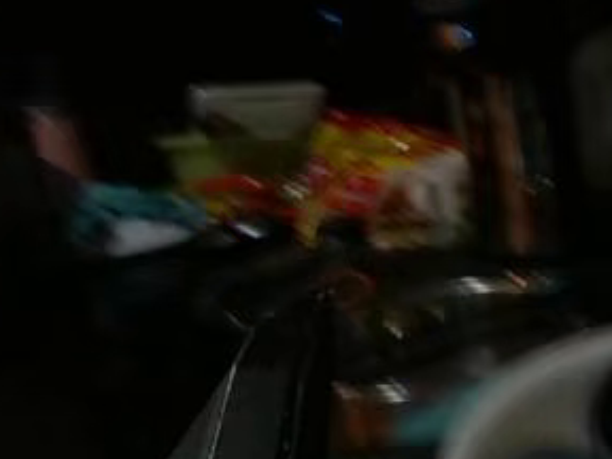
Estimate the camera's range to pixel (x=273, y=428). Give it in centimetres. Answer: 7.9
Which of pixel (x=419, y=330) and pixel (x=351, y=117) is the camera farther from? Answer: pixel (x=351, y=117)
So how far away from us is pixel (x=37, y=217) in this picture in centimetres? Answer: 91.7
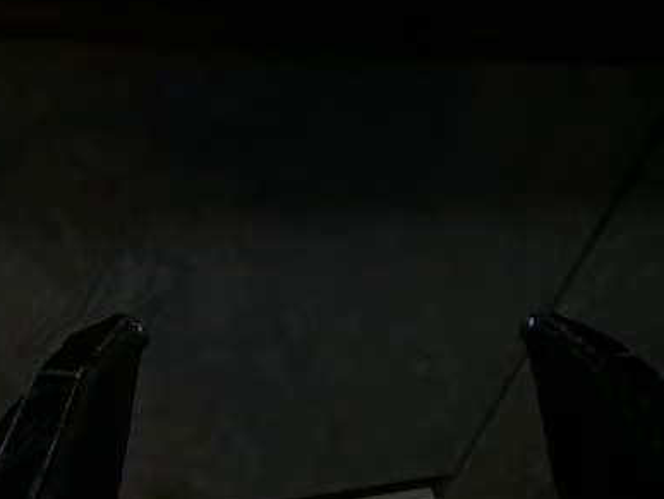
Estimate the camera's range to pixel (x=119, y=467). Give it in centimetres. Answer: 9.5
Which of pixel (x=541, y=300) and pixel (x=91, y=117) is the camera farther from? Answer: pixel (x=541, y=300)
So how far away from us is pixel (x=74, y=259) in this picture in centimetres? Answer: 16.6
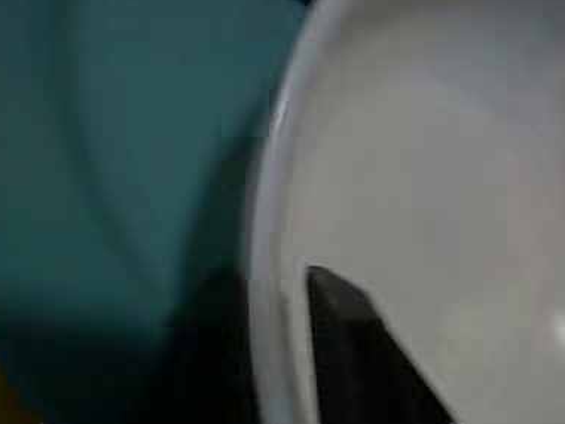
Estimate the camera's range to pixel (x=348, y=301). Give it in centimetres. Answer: 9.2
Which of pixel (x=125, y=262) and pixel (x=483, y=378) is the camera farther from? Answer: pixel (x=483, y=378)
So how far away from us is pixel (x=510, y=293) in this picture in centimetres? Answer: 14.8
